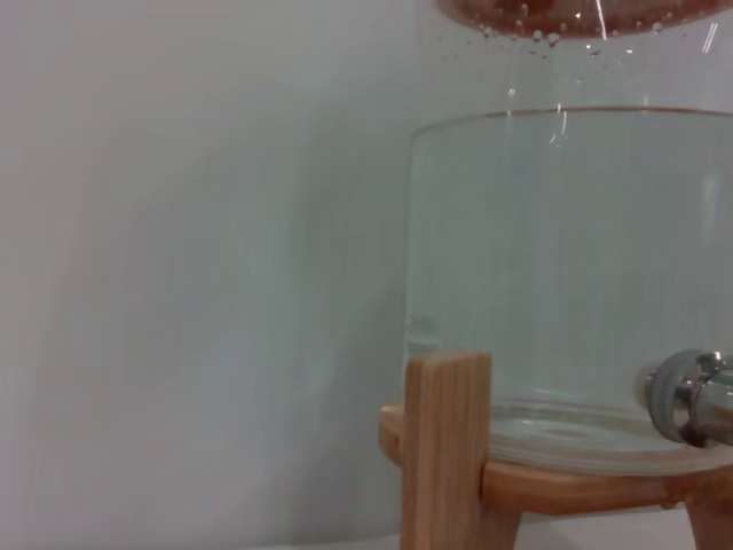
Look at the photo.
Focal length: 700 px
From the camera, how far is the jar located at x=572, y=264, in metres? Tell me briefly.

Somewhere near 0.262 m.

Is the stand leg located at x=447, y=447 in front of the spot at x=292, y=442, as seen from the camera? Return a boolean.

true

What is the Euclidean distance between the stand leg located at x=447, y=447 and the jar located at x=572, y=264, in metres? Tell me briefly.

Roughly 0.083 m.

From the camera, how far is the spot at x=154, y=417, in metres? Tell me briefly.

Roughly 0.395 m from the viewpoint.

If you measured from the camera, would the spot at x=86, y=120 or the faucet located at x=694, y=395 be closer? Answer in a sentence.

That's the faucet located at x=694, y=395.

Report the depth value at the spot at x=315, y=264. [metres] Tell me briefly.

Looks like 0.415 m.

Tell me: the spot at x=526, y=409 or the spot at x=109, y=163, which is nearer the camera? Answer in a sentence.

That would be the spot at x=526, y=409.

How far is the spot at x=116, y=336 from where the picture was taken, in metres? Answer in a sentence.

I'd estimate 0.387 m.

